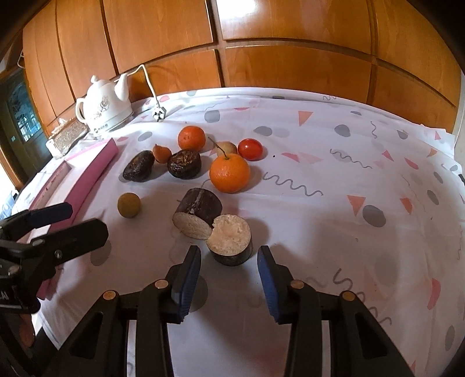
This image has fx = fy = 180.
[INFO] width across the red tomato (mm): 30
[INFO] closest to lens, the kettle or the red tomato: red tomato
